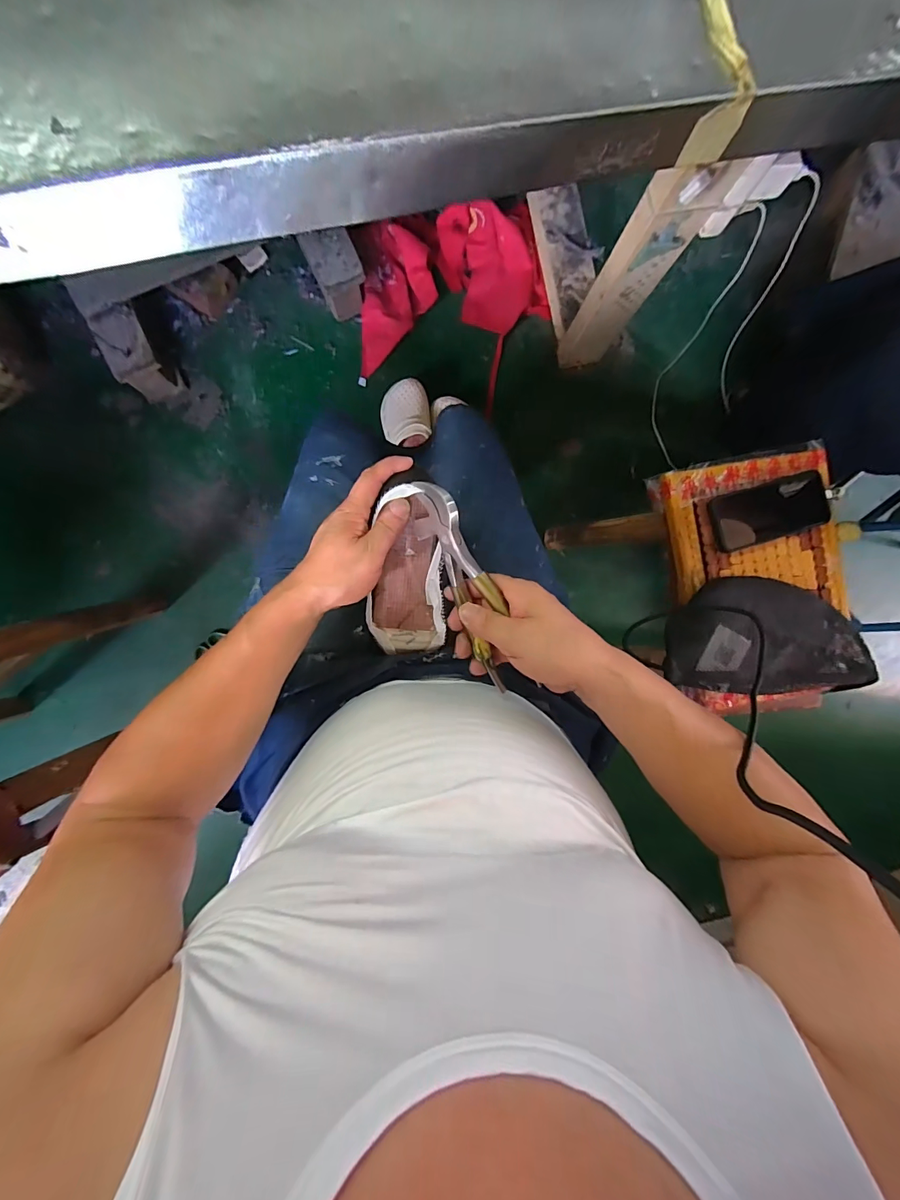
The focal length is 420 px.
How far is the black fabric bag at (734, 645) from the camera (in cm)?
58.0
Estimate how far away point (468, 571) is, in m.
0.340
